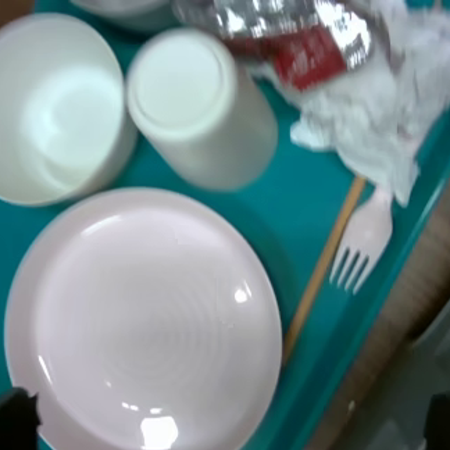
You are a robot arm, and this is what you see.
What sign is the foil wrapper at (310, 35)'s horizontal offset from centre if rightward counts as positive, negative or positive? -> positive
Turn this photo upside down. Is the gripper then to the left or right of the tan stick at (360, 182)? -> right
